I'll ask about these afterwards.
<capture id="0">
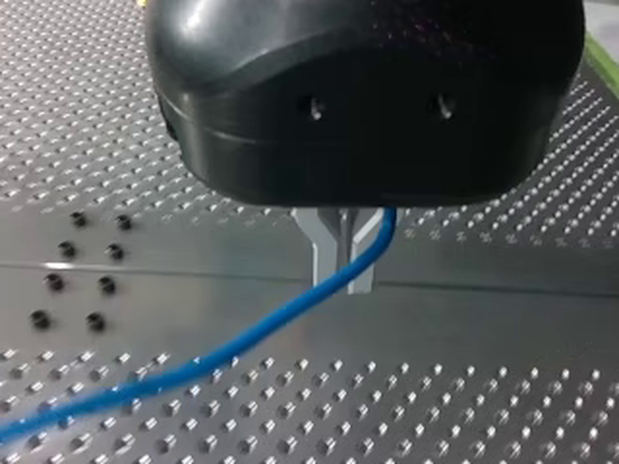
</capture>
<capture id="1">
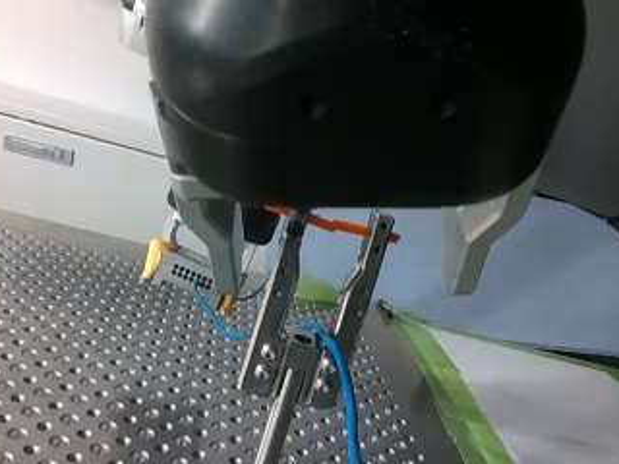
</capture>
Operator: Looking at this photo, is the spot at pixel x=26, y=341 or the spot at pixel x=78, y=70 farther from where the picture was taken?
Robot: The spot at pixel x=78, y=70
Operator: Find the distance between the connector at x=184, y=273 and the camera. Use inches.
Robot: 14.9 inches
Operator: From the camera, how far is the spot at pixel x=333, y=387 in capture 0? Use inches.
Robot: 12.7 inches
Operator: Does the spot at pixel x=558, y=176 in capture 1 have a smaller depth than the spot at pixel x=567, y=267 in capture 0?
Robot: No
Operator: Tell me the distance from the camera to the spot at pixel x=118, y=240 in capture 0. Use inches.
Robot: 15.4 inches
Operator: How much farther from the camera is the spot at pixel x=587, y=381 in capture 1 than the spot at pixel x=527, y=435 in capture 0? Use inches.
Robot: 13.1 inches
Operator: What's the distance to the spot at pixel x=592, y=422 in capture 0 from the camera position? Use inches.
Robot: 13.0 inches
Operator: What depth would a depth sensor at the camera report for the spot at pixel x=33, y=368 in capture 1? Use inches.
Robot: 13.5 inches
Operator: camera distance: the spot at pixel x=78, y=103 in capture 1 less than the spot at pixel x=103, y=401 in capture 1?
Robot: No
